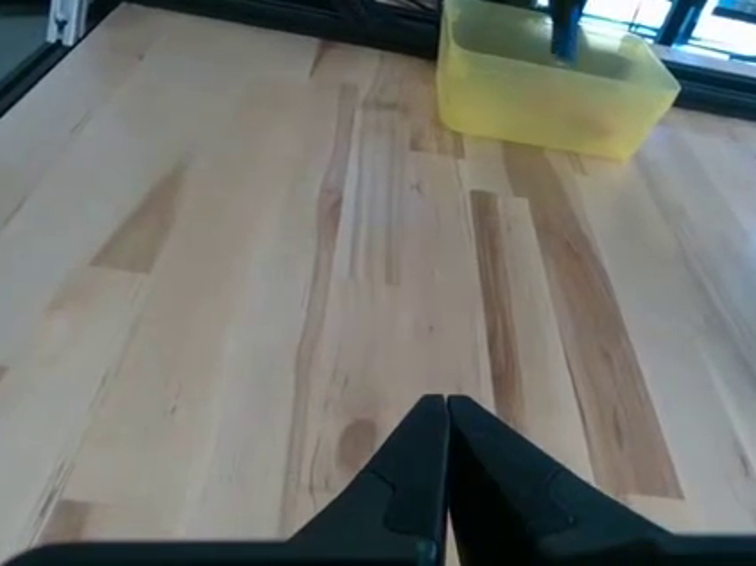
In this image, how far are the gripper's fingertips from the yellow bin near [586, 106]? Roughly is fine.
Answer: My estimate: 41 cm.
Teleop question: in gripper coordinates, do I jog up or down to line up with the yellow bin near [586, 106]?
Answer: It's up in the gripper's frame.
